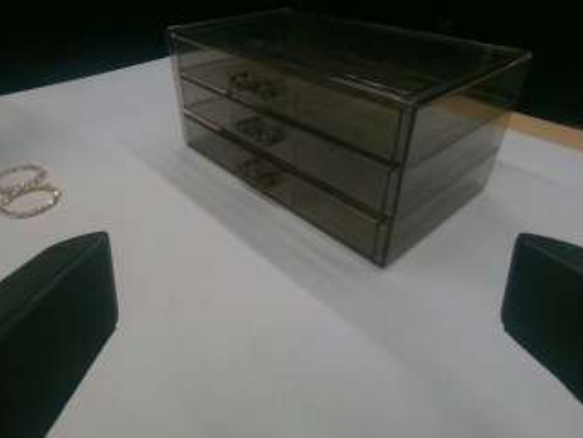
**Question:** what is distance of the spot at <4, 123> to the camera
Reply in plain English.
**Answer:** I'd estimate 42.3 centimetres.

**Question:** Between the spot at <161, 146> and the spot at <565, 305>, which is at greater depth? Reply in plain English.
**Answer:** the spot at <161, 146>

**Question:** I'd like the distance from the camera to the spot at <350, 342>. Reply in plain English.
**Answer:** Somewhere near 20.6 centimetres.

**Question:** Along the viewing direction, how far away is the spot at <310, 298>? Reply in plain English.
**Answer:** I'd estimate 22.9 centimetres.

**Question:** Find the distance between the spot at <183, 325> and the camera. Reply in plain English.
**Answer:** The depth is 21.1 centimetres.

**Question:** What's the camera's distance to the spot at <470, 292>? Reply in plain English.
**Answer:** Roughly 23.6 centimetres from the viewpoint.

